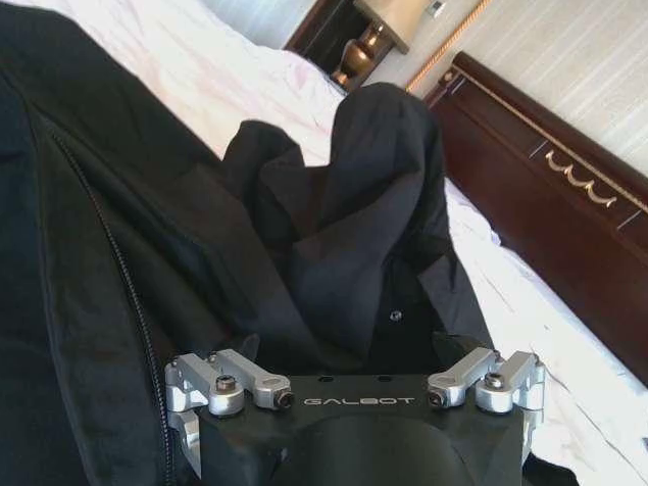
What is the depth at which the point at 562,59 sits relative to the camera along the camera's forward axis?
73.87 inches

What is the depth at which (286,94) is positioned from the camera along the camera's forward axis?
3.988 feet

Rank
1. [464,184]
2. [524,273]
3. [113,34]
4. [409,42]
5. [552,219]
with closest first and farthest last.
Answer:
1. [113,34]
2. [524,273]
3. [552,219]
4. [464,184]
5. [409,42]

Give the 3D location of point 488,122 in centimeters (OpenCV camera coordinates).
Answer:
(81.7, -60.2, 199.3)

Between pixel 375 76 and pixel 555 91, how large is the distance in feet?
4.00

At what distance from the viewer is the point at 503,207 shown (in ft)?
6.05

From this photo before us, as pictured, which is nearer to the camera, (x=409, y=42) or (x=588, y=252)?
(x=588, y=252)

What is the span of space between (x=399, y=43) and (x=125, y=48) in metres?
2.15

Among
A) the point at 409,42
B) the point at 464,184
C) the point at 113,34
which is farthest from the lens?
the point at 409,42

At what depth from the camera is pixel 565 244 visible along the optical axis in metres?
1.63

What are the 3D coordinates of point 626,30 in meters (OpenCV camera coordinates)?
(1.301, -0.917, 1.727)

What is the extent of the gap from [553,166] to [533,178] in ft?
0.30

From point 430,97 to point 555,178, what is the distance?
868 mm

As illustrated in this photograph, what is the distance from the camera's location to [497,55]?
2.12 m

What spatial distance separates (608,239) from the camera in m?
1.52

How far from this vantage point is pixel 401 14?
2276mm

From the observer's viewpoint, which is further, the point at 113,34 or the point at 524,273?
the point at 524,273

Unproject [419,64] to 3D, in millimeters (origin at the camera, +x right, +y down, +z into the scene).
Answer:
(589, -1093, 2466)

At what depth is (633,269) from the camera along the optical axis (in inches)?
57.13

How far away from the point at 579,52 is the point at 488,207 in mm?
811

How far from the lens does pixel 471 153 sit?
2020mm

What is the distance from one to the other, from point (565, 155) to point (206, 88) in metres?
1.58

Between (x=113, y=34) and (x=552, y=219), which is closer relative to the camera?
(x=113, y=34)
